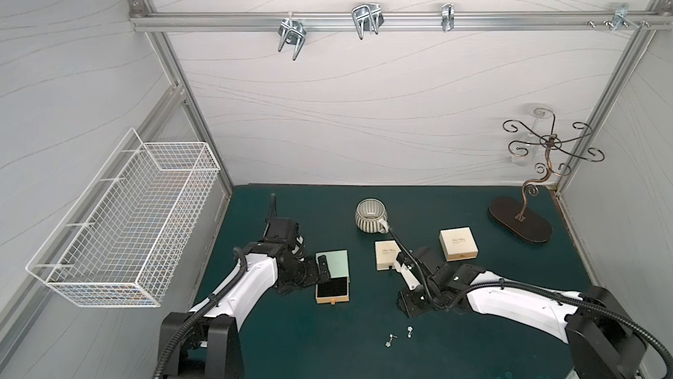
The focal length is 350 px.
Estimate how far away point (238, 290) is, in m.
0.526
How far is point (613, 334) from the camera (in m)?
0.497
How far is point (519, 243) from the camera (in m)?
1.107
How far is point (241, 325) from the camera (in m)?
0.523
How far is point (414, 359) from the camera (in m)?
0.871
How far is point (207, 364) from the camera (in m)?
0.462
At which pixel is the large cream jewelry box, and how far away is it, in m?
(458, 244), 1.047 m
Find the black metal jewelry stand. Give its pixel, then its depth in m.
(511, 213), 1.136 m
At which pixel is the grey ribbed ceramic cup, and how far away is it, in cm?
(374, 219), 105.5 cm
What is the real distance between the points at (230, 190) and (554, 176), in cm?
116.1
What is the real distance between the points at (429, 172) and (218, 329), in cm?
91.6
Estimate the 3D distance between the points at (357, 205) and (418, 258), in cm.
44.2
